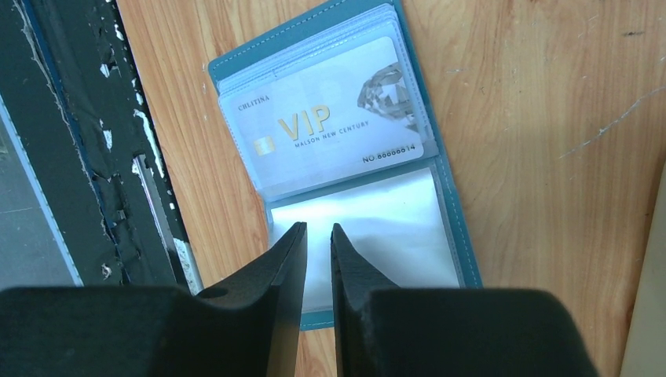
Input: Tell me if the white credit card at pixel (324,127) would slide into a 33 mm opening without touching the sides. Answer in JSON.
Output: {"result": false}
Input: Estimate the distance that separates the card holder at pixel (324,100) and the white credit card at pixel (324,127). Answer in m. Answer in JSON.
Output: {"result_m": 0.013}
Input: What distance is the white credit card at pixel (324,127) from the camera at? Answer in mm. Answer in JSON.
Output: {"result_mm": 160}
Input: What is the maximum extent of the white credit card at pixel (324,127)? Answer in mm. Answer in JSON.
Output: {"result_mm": 89}
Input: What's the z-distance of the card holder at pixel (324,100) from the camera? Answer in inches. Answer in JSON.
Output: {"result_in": 6.1}
